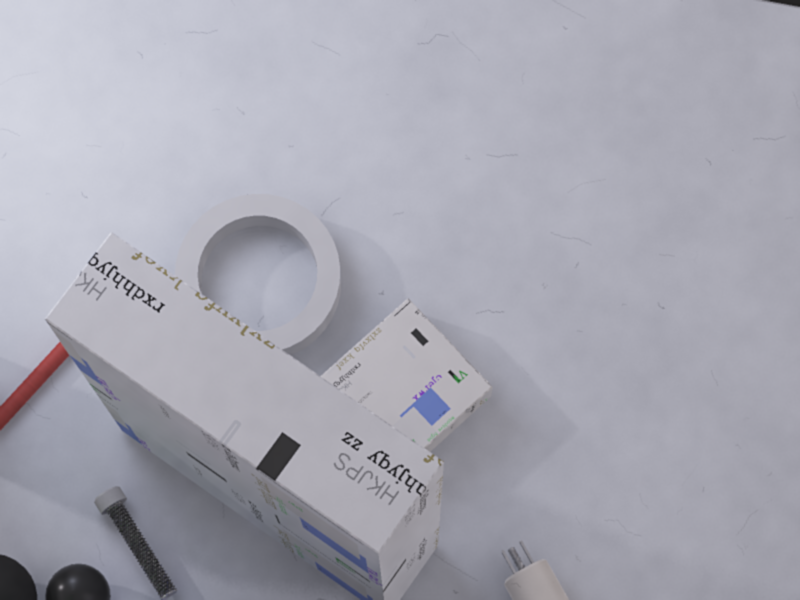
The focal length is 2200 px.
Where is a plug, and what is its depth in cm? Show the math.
Location: (532, 579)
Opposite edges: (507, 590), (549, 567)
Size in the image = sqrt((549 - 507)^2 + (590 - 567)^2) = 48 px
True size ≈ 2.9 cm
Depth = focal length * true size / size in the image = 2200 * 2.9 / 48 = 132.9 cm
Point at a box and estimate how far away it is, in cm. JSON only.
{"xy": [252, 423], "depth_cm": 108.5}
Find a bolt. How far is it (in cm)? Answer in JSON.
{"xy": [134, 539], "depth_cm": 136.2}
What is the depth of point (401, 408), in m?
1.36
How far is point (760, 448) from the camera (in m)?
1.39
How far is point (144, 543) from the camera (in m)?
1.36
